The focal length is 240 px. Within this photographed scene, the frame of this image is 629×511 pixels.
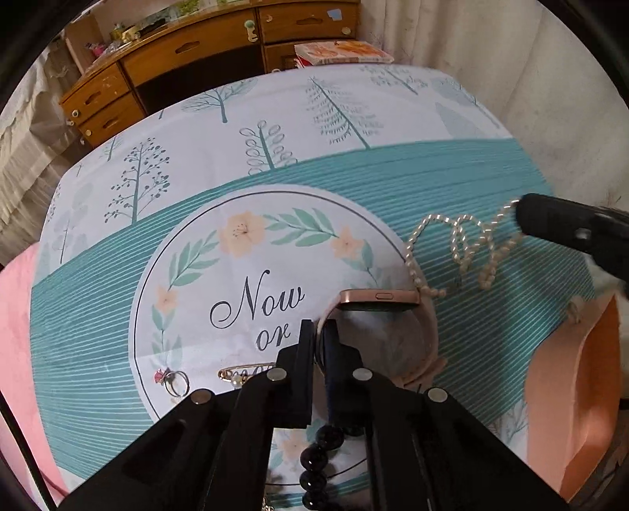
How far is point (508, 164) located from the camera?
18.1 cm

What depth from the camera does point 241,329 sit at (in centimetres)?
13.4

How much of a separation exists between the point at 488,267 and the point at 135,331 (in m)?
0.257

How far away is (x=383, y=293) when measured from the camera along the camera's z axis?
110 millimetres

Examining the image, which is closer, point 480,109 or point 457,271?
point 457,271

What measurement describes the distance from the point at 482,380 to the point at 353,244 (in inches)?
5.03

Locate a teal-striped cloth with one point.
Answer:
(98,315)

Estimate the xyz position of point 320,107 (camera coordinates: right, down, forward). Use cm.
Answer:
(0.7, -16.0, 20.4)

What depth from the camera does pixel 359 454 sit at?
0.348ft

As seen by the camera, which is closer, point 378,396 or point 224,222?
point 378,396

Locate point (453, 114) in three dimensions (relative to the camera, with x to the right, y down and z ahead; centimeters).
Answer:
(16.5, -17.8, 20.7)

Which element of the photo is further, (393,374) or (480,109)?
(480,109)

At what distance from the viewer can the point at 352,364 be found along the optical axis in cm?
8.6

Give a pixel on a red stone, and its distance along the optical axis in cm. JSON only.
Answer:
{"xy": [159, 376], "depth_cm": 12.2}

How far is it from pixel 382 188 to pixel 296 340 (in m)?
0.121

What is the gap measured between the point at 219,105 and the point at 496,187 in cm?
30.3

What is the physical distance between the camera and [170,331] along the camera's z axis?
5.24 inches

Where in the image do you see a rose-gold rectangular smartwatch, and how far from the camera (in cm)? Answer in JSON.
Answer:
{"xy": [379, 301], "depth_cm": 11.0}

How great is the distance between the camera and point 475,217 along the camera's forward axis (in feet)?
0.516

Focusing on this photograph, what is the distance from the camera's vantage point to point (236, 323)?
0.135 meters
